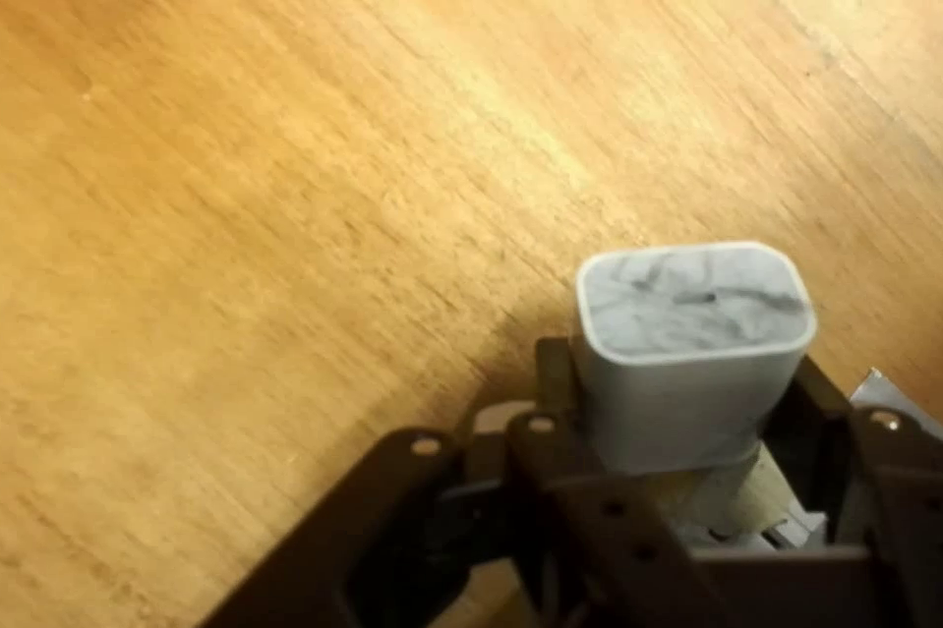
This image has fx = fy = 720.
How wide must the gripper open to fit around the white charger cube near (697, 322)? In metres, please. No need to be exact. about 0.04 metres
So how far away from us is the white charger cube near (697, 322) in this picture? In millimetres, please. about 128 millimetres
